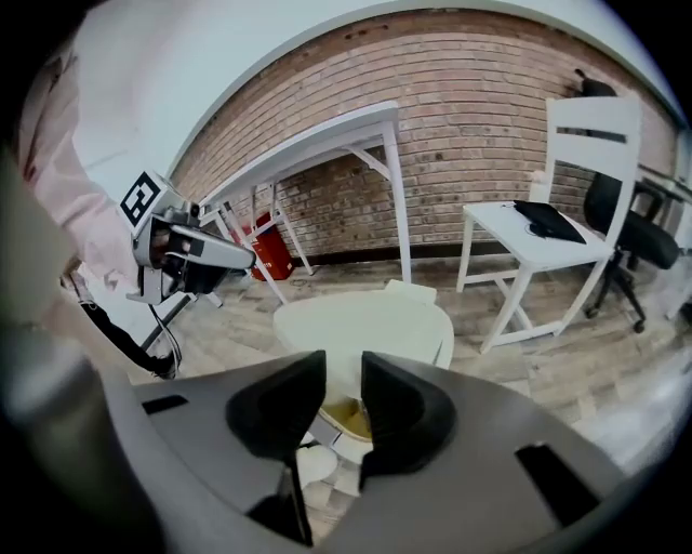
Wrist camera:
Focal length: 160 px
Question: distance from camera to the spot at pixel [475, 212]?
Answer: around 44.3 cm

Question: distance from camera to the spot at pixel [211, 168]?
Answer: around 100.2 cm

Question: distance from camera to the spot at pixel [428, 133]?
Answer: around 59.9 cm

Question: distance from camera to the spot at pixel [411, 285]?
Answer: around 33.7 cm

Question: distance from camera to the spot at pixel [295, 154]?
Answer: around 40.4 cm

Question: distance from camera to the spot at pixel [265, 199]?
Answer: around 108.8 cm

